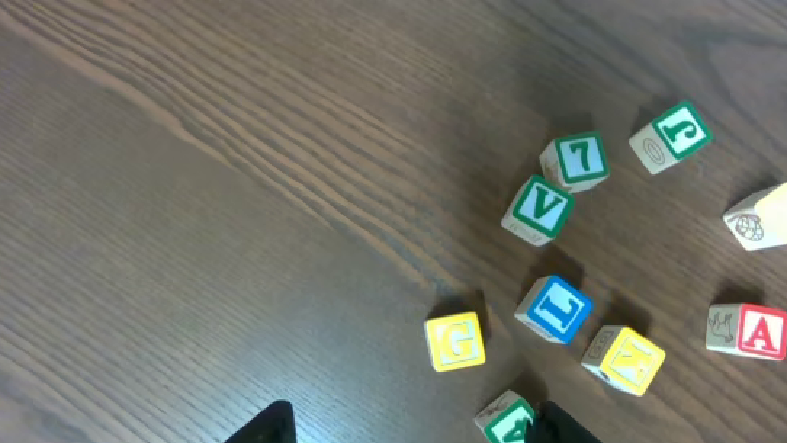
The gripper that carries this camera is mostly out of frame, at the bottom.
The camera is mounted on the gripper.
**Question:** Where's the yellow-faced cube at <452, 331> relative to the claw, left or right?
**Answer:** Right.

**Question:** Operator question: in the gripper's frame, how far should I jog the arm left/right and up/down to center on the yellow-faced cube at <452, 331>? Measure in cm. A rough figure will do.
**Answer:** Right by 3 centimeters, down by 8 centimeters.

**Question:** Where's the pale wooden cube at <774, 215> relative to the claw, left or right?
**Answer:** Right.

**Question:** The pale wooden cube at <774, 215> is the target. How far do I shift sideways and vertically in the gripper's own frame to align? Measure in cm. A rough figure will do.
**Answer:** Right by 22 centimeters, down by 3 centimeters.

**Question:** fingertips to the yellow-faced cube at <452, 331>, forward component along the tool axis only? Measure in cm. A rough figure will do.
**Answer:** 16 centimeters.

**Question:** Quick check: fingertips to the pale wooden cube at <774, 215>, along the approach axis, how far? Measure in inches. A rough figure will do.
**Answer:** 8 inches.

